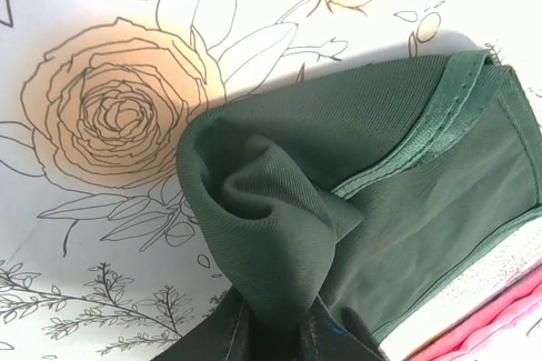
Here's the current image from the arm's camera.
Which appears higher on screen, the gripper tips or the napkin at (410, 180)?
the napkin at (410, 180)
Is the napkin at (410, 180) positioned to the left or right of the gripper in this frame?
right
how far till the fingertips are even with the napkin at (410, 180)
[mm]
31
